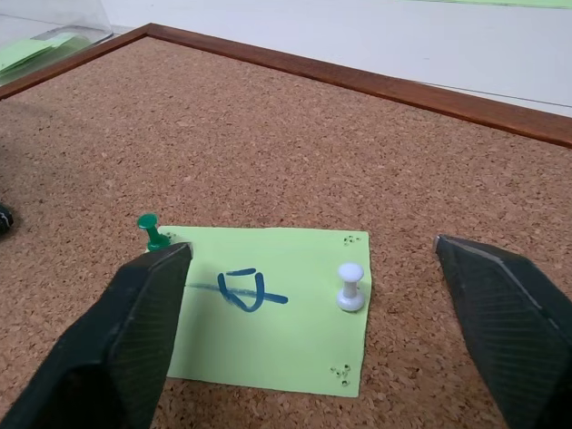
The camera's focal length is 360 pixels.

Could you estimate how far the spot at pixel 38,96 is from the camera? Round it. approx. 23 cm
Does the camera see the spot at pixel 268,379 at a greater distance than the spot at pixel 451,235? no
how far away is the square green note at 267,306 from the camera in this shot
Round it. approx. 10 cm
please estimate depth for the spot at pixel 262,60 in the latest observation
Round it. approx. 22 cm
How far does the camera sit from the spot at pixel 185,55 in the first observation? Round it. approx. 25 cm
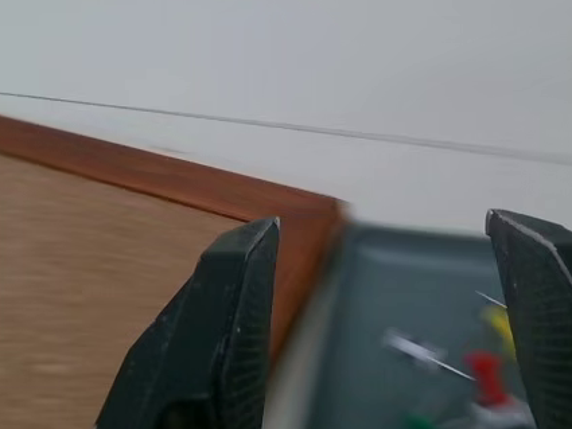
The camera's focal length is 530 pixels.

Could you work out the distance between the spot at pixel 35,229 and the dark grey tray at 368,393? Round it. approx. 13 cm
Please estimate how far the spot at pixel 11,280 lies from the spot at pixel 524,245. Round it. approx. 16 cm
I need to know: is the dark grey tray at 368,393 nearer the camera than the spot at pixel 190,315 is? no
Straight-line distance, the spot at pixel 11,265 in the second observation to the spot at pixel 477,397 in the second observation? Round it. approx. 15 cm
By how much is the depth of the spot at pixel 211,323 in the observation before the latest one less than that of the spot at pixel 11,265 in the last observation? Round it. 8 cm
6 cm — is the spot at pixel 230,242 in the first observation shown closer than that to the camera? no
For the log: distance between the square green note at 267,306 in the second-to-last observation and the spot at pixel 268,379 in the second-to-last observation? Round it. approx. 2 cm
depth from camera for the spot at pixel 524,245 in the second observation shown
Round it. approx. 8 cm
